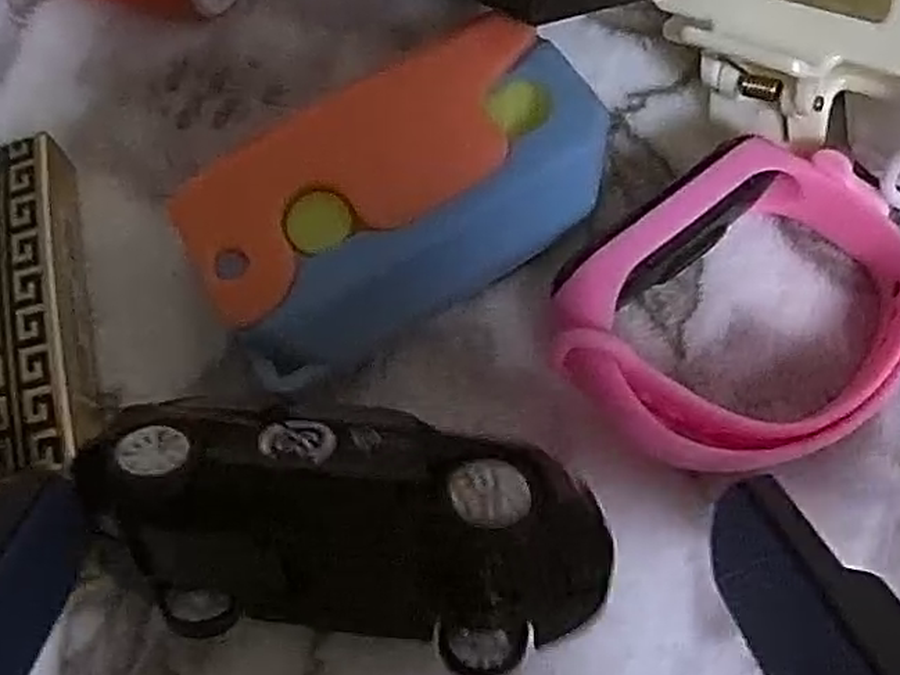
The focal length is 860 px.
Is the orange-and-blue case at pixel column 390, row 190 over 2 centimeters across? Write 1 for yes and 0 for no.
1

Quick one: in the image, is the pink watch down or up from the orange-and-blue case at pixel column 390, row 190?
down

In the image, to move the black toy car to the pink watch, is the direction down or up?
up

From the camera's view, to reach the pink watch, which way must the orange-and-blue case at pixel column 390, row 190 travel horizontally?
right

